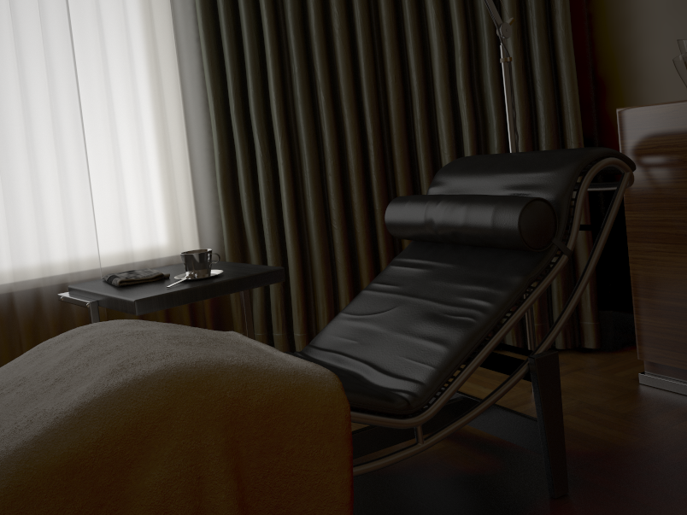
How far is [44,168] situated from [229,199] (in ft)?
2.49

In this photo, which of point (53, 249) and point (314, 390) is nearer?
point (314, 390)

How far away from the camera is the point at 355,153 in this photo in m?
3.04

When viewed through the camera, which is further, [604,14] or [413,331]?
[604,14]

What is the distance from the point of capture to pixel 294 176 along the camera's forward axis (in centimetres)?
313

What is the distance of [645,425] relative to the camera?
2201mm

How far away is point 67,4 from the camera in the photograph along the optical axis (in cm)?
290

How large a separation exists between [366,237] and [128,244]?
0.98m

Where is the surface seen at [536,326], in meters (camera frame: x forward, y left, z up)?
(2.94, -0.73, -0.26)

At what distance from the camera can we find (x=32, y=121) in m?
2.87

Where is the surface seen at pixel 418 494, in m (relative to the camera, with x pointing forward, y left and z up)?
(1.92, -0.18, -0.58)

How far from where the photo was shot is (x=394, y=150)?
3.05 meters

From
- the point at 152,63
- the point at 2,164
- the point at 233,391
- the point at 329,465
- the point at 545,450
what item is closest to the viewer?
the point at 233,391

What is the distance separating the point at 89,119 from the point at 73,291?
3.07ft

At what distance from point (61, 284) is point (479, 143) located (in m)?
1.77

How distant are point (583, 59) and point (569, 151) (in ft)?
4.00

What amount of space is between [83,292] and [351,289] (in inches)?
45.6

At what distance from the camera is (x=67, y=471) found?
4.09 ft

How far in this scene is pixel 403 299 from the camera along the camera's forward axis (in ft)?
6.67

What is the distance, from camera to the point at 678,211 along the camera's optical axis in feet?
7.47

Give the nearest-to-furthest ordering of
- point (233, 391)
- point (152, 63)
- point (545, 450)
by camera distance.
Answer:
1. point (233, 391)
2. point (545, 450)
3. point (152, 63)

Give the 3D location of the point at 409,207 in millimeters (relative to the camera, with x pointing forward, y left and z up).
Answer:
(2143, -187, 141)

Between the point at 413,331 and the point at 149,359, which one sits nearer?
the point at 149,359
